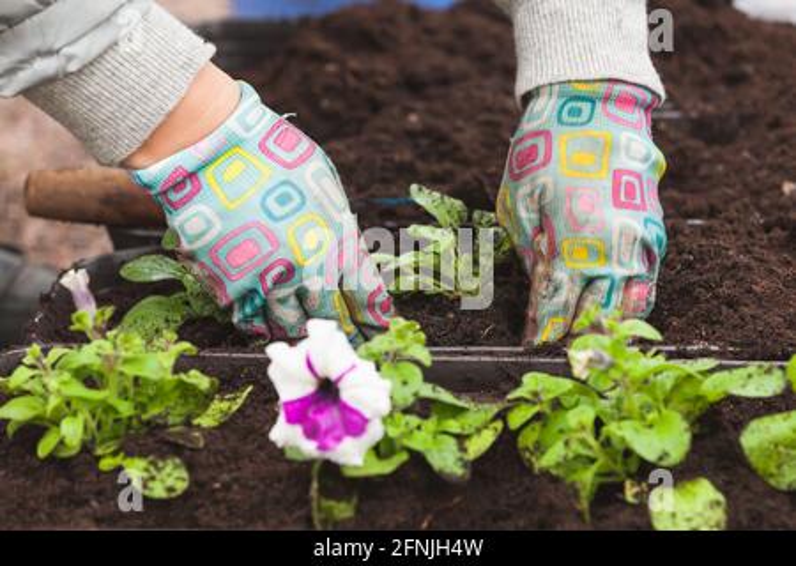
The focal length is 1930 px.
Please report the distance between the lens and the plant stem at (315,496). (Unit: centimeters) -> 90.8 cm
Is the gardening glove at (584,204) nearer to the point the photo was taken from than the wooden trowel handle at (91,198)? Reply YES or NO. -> YES
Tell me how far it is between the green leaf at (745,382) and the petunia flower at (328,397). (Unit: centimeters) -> 20.1 cm
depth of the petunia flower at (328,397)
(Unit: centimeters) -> 90.0 cm
